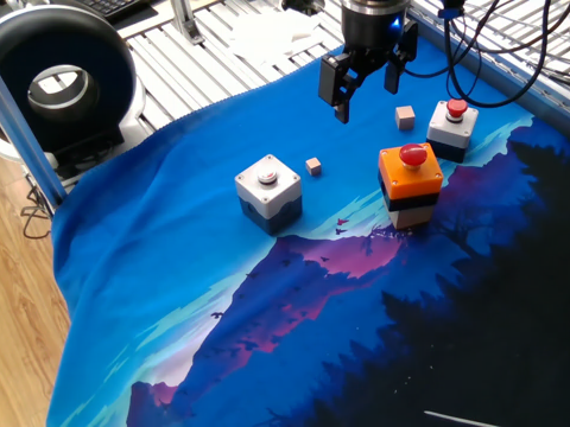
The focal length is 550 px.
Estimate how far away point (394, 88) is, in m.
0.75
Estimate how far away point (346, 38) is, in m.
0.64
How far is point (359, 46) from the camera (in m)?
0.64
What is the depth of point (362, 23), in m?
0.61
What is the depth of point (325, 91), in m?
0.67
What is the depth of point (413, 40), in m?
0.70
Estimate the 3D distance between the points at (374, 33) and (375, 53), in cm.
4.3
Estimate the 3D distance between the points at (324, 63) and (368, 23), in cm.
7.1
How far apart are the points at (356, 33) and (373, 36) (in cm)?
1.9
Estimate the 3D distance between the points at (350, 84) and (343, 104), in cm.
3.3
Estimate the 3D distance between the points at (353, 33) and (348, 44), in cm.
1.8
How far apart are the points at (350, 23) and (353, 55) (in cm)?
3.9
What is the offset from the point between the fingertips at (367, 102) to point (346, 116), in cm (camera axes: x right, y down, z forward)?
-2.9, 2.5, -3.1
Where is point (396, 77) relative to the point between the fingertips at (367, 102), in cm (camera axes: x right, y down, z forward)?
3.8, -3.2, -0.5
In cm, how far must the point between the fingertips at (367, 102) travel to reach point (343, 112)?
5.2
